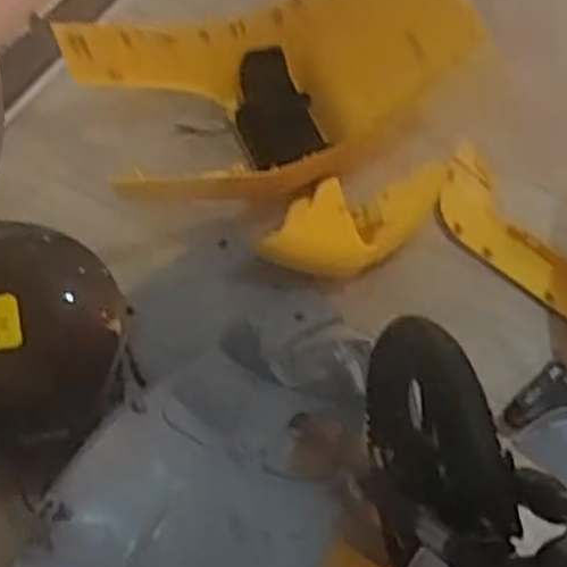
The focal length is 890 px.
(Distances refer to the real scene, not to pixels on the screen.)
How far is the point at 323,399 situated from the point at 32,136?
65.6 centimetres

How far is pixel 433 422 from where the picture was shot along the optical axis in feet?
3.39

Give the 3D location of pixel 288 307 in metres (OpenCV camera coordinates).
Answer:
(0.008, 0.037, 1.369)

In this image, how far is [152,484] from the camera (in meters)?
1.10

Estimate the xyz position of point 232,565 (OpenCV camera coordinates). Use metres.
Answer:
(-0.060, 0.331, 1.038)

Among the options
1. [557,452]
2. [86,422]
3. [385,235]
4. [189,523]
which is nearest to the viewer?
[557,452]

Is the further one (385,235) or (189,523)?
(385,235)

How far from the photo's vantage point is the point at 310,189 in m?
1.44

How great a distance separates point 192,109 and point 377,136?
31.7cm

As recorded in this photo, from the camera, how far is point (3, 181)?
1545 millimetres

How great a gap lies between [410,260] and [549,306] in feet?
0.77

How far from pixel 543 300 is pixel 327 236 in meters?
0.37

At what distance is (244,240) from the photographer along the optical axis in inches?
54.52

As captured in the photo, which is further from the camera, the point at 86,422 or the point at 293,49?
the point at 293,49

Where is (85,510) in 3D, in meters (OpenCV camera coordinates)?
(-0.231, 0.267, 1.057)

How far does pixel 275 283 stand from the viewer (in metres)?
1.38

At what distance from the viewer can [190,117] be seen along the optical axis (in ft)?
5.05

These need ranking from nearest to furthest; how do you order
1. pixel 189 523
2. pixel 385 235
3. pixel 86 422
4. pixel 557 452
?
pixel 557 452, pixel 189 523, pixel 86 422, pixel 385 235

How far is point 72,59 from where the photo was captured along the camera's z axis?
4.595 ft

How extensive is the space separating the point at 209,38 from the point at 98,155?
0.30 metres

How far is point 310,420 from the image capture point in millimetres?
1239

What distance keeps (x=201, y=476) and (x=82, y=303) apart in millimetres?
297

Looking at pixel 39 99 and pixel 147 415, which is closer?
pixel 147 415
